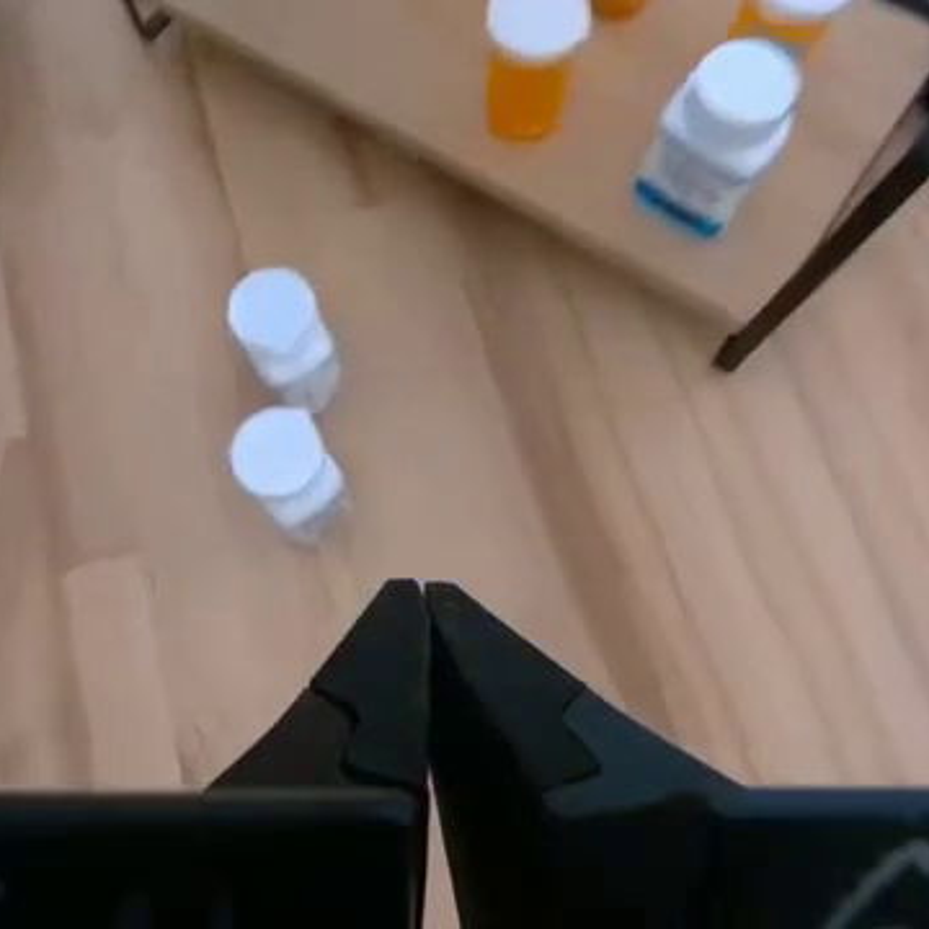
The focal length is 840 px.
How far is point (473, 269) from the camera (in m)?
0.460
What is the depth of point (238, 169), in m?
0.489
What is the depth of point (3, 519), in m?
0.445
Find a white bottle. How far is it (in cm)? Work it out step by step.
Location: (726, 119)
Endpoints: (672, 99), (770, 165)
Size in pixels = sqrt((770 - 672)^2 + (165 - 99)^2) = 118 px
Real size ≈ 4.9 cm
Distance = focal length * real size / size in pixels = 840 * 4.9 / 118 = 34.9 cm
